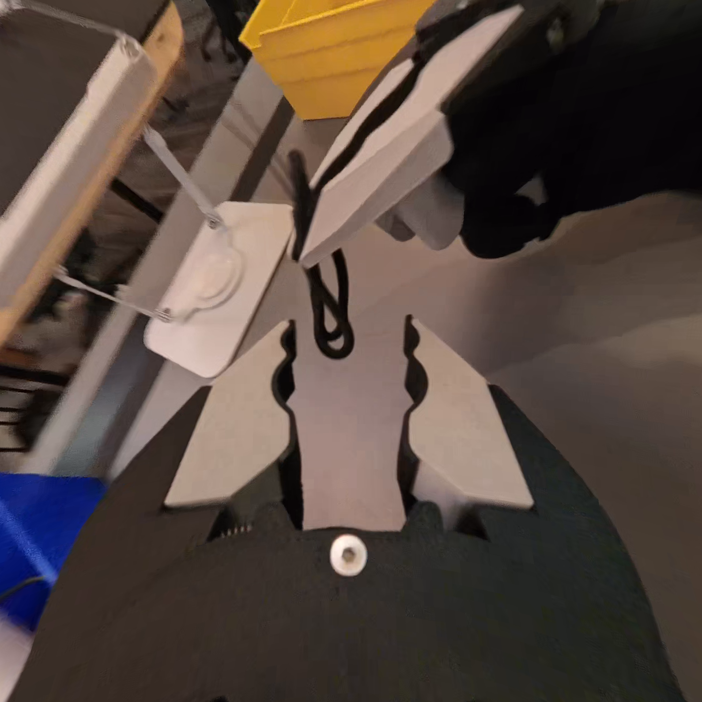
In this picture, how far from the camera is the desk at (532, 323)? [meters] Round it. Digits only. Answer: 0.21
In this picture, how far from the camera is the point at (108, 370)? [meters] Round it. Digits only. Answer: 0.41
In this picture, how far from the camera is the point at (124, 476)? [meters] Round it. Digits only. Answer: 0.07
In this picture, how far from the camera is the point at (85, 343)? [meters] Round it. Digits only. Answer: 1.82
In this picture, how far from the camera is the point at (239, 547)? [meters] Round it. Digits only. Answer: 0.05
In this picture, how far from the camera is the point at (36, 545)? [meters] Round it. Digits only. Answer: 0.20
